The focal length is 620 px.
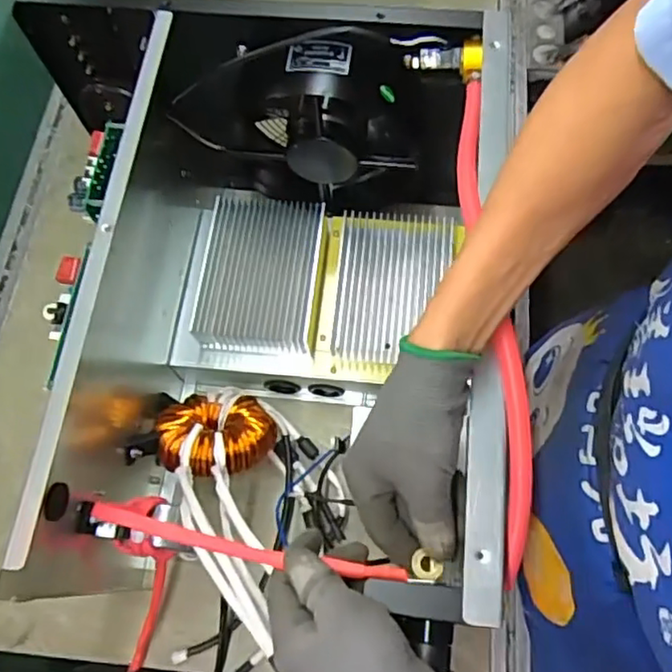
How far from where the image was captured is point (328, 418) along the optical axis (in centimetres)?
71.7

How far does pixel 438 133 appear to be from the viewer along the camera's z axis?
26.26 inches

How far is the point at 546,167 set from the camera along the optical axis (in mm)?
363

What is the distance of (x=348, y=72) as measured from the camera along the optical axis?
1.919ft

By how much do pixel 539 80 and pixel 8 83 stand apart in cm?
78.3

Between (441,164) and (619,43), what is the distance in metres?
0.379

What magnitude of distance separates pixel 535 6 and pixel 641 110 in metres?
0.703

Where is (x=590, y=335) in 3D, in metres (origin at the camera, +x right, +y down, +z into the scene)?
(0.203, -0.001, 0.490)

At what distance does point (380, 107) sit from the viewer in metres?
0.613

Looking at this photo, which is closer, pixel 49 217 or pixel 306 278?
pixel 306 278

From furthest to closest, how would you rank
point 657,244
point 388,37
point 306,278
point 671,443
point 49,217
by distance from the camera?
point 657,244, point 49,217, point 306,278, point 388,37, point 671,443

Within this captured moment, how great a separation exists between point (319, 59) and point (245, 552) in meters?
0.441

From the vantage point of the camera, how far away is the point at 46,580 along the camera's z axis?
2.014 feet

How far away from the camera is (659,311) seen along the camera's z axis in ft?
1.124

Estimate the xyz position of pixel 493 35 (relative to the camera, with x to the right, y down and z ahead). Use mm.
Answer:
(138, -263, 535)

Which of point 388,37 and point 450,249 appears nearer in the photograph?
point 388,37

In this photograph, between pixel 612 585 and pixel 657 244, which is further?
pixel 657 244

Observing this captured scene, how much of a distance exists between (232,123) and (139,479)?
1.345ft

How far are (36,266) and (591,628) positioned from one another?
2.413ft

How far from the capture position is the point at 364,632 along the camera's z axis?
0.363m

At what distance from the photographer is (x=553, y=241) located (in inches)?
15.28

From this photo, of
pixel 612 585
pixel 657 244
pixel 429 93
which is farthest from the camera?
pixel 657 244

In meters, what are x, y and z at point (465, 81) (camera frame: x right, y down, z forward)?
(0.122, -0.240, 0.578)
